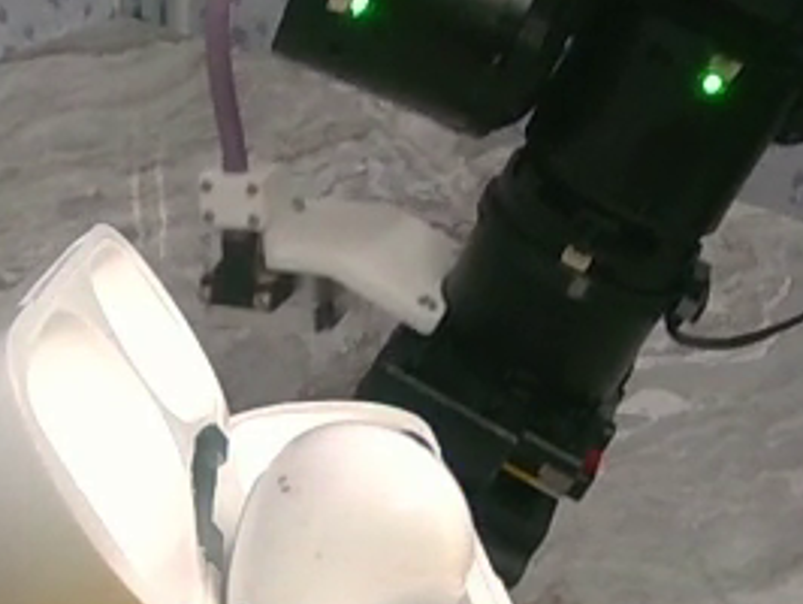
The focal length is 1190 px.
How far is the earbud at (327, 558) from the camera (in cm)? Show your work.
Real span ≈ 1.5 cm
Opposite edges: (230, 558), (472, 558)
Apparent span = 472 - 230 = 242 px
Distance = focal length · real span / apparent span = 1190 · 1.5 / 242 = 7.4 cm
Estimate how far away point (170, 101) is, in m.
0.757
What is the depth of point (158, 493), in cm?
7.2
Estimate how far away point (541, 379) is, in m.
0.314
